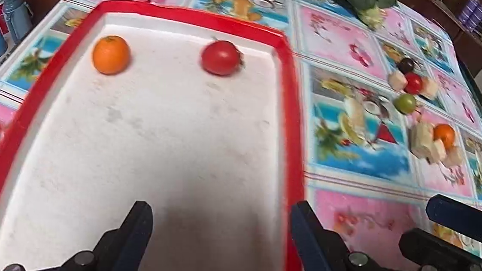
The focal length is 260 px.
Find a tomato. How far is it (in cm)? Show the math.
Location: (219, 59)
Edges: (201, 58), (242, 58)
Size in the image = 242 - 201 = 41 px
True size: about 3.6 cm
Depth = focal length * true size / size in the image = 260 * 3.6 / 41 = 22.8 cm
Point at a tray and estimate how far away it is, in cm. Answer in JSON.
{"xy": [207, 148], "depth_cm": 19.3}
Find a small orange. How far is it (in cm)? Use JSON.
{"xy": [112, 51], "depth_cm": 19.8}
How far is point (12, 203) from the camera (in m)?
0.140
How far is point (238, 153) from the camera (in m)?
0.196
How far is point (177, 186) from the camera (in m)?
0.173
